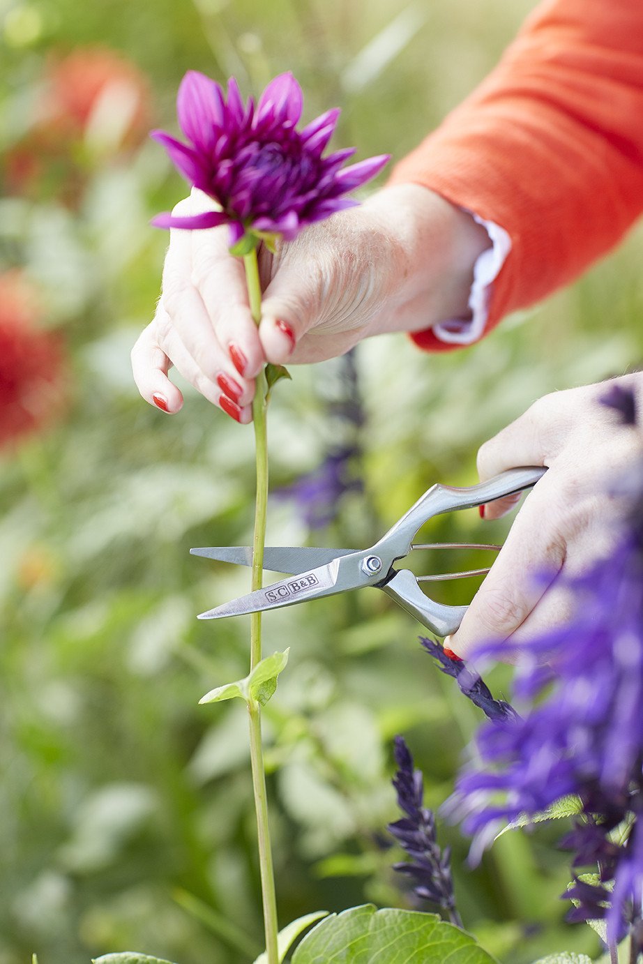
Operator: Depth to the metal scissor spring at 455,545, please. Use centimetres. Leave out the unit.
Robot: 59.6
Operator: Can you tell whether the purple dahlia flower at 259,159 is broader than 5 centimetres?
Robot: Yes
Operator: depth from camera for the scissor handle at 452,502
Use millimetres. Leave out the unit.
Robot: 588
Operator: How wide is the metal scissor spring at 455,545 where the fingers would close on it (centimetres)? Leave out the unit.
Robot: 1.5
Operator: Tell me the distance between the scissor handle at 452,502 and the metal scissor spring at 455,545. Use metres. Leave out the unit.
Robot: 0.020
